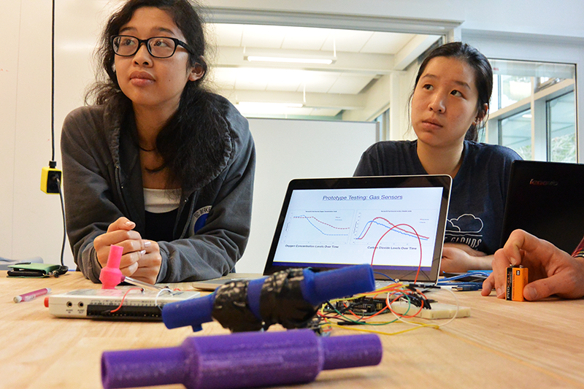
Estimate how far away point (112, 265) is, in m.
0.749
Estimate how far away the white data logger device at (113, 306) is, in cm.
60.2
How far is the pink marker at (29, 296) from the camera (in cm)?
75.0
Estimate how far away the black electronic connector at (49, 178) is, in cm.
174.3
